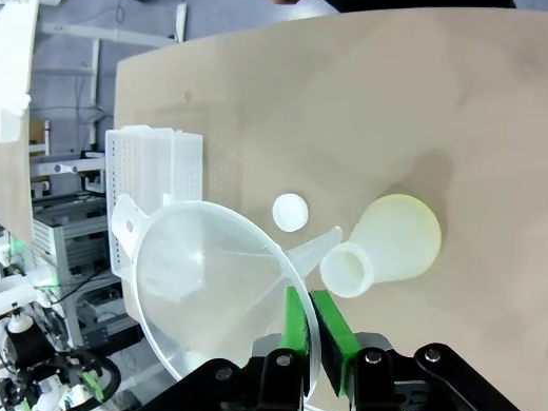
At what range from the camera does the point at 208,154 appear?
62.9 cm

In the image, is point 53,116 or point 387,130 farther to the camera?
point 53,116

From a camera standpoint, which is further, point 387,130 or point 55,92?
point 55,92

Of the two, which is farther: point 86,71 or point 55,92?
point 55,92

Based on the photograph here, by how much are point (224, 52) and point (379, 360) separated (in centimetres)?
57.4

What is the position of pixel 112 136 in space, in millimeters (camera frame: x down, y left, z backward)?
(-135, 317, -695)

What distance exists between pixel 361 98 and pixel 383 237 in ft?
0.669

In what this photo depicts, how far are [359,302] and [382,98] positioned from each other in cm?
27.0

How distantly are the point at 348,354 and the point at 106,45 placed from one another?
9.500 ft

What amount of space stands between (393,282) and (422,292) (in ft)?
0.129

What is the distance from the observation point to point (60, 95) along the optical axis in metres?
2.900

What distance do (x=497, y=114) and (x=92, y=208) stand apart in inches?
82.25

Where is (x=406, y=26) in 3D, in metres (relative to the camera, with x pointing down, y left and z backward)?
(-0.219, -0.158, -0.412)

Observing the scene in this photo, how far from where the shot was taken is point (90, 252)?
221.5cm

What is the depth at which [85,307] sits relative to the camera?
2031mm

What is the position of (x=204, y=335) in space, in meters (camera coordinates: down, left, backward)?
(0.073, 0.040, -0.207)

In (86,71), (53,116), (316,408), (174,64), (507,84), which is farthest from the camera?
(53,116)

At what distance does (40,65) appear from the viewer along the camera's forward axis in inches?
126.81

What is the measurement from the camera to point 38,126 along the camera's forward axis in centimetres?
302.7

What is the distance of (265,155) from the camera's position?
0.560m

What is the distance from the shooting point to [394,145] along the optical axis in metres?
0.444

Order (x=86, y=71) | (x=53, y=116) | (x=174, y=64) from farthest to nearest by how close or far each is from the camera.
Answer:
1. (x=53, y=116)
2. (x=86, y=71)
3. (x=174, y=64)

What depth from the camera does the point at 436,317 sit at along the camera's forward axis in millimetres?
435
